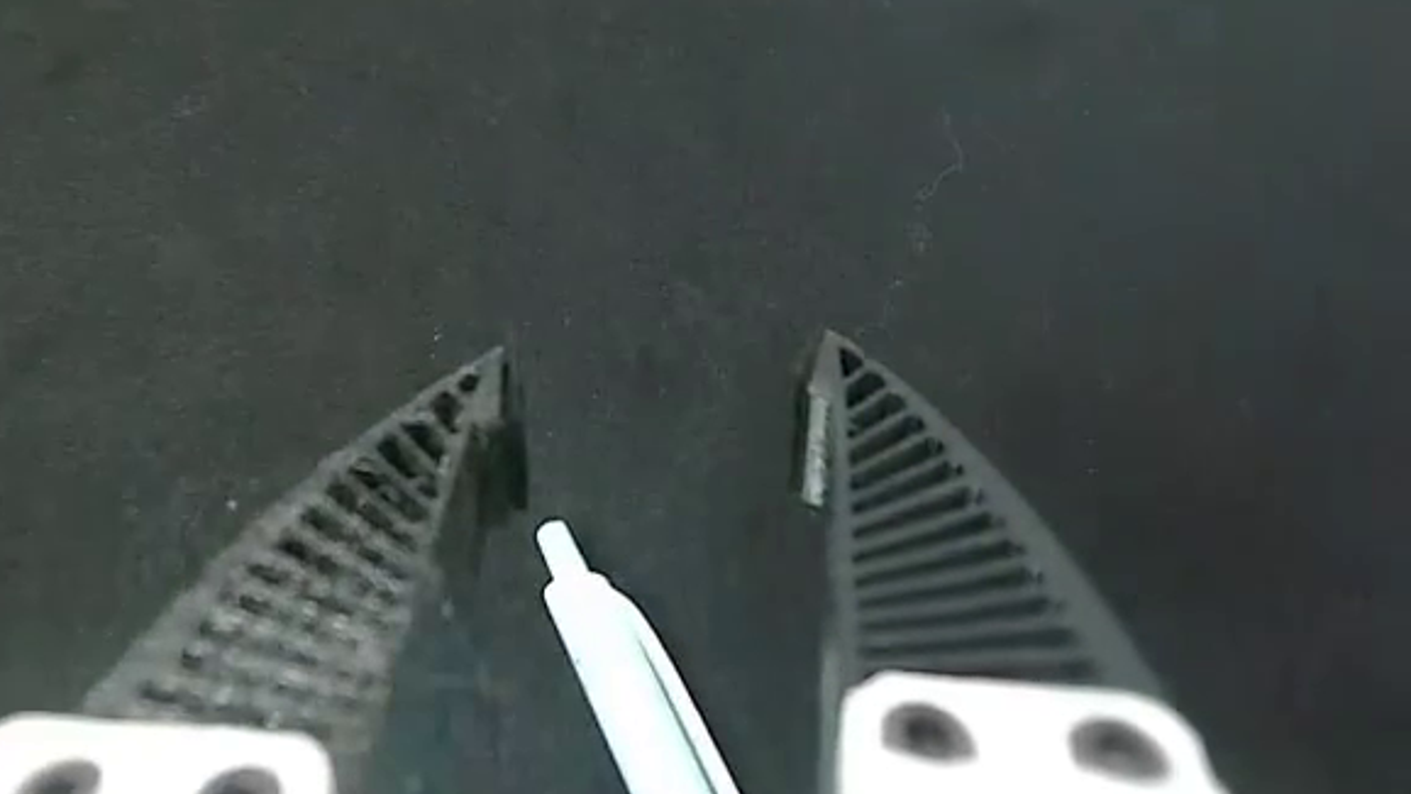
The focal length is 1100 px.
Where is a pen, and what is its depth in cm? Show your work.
Position in the image: (618, 658)
Edges: (589, 704), (673, 664)
Size in the image = sqrt((673 - 589)**2 + (704 - 664)**2) = 93 px
Actual size ~ 1.5 cm
Distance from the camera = focal length * actual size / size in the image = 1100 * 1.5 / 93 = 17.7 cm
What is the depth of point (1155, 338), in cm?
22.1
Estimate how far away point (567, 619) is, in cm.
19.0
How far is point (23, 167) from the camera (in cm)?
25.4
